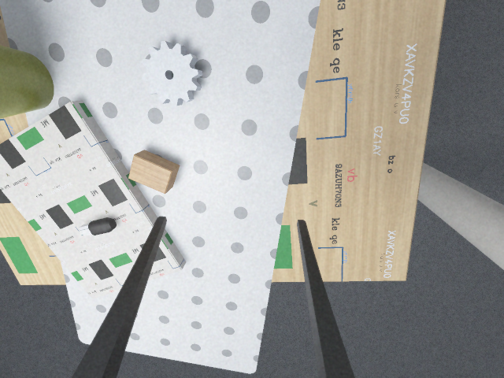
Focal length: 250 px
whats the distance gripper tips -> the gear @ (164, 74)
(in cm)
Close to 16.2 cm.
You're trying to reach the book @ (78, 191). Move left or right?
Left, as far as I can tell.
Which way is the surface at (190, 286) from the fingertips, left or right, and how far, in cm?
Around 7.2 cm left.
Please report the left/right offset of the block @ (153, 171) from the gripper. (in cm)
8.9 cm left, approximately.
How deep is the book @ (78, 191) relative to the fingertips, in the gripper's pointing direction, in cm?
Approx. 11.2 cm.
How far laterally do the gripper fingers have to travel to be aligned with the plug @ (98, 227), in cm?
Maybe 16.1 cm left.
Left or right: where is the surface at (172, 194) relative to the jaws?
Left, no doubt.
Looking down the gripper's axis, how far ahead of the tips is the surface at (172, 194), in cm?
11.6 cm more.
